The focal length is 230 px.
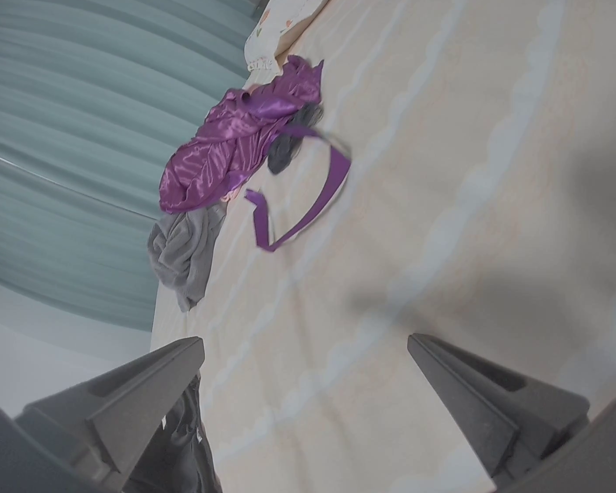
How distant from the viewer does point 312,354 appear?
5.50 inches

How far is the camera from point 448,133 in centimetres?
10.2

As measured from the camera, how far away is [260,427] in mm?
157

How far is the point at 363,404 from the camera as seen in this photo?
0.339 ft

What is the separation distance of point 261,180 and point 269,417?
10.39 inches

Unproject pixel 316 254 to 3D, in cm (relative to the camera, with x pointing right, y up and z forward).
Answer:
(0.6, -0.6, 16.4)

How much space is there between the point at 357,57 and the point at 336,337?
0.26 m

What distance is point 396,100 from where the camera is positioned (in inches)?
5.30

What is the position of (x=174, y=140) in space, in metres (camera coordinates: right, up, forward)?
(-0.863, 0.675, 1.232)

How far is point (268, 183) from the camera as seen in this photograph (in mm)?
267

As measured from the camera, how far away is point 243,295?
24.2cm

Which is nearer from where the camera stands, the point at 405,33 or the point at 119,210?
the point at 405,33

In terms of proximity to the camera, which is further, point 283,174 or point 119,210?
point 119,210

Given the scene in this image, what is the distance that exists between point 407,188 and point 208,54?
1516mm

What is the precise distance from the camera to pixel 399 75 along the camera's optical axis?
0.445 feet

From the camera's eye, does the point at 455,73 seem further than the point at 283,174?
No

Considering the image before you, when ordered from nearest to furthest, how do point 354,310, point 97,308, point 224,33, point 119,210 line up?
1. point 354,310
2. point 224,33
3. point 119,210
4. point 97,308

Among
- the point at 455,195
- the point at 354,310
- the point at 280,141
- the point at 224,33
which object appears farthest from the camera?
the point at 224,33

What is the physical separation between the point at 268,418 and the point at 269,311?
0.09 m

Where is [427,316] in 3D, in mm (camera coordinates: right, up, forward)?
(53, -32, 93)

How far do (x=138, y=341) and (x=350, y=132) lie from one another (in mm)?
3025

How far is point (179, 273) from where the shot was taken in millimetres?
366
